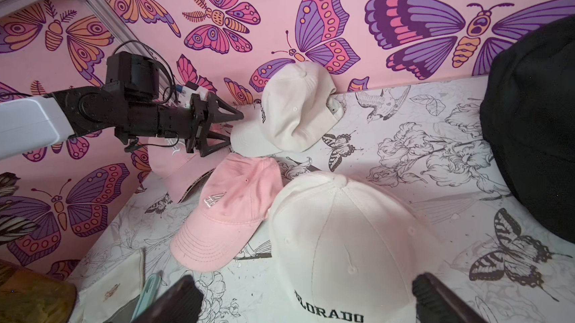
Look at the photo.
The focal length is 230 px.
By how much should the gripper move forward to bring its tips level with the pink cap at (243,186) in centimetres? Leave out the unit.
26.8

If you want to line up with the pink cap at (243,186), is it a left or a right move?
left

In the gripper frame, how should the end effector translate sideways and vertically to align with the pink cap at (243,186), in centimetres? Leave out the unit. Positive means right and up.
(-11.1, -12.6)

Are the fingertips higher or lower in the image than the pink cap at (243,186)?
lower

